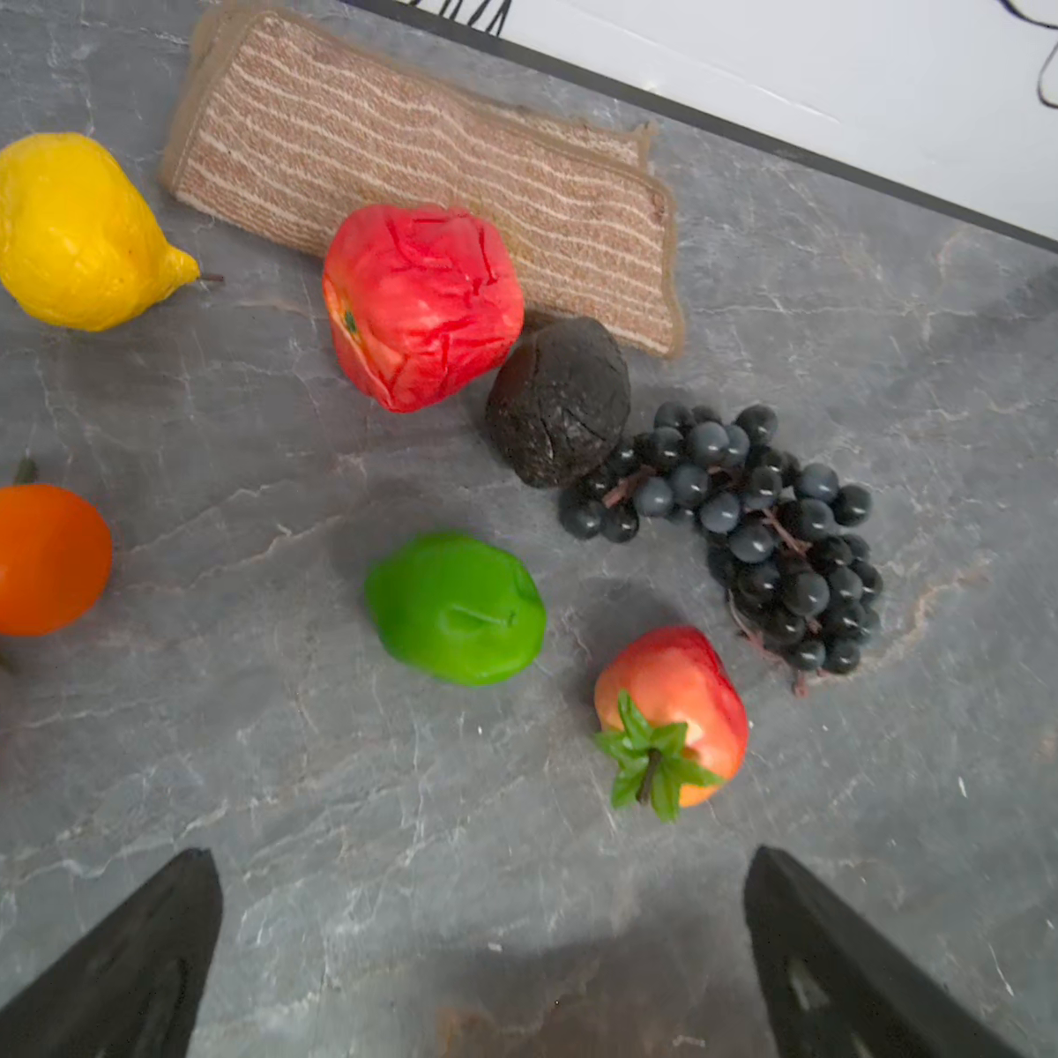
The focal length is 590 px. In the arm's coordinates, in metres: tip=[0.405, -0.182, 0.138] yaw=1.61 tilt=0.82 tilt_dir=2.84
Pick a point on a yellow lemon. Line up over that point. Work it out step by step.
Yellow lemon: at (88, 262)
Where the gripper would land: (353, 797)
Gap right in the image ≈ -0.097 m
Gap up in the image ≈ 0.154 m
Image right, in the arm's axes = (cos(yaw), sin(yaw)) = (cos(1.61), sin(1.61)) = (-0.039, 0.999)
Image up, in the arm's axes = (-sin(yaw), cos(yaw)) = (-0.999, -0.039)
Move = gap right × image right + gap up × image up = -0.097 × (-0.039, 0.999) + 0.154 × (-0.999, -0.039) = (-0.150, -0.103) m
New position = tip + move = (0.405, -0.182) + (-0.150, -0.103) = (0.255, -0.285) m
Distance to move = √((-0.150)² + (-0.103)²) = 0.182 m
Lined up before the move (within 0.02 m)? 0.182 ≥ 0.02, so no
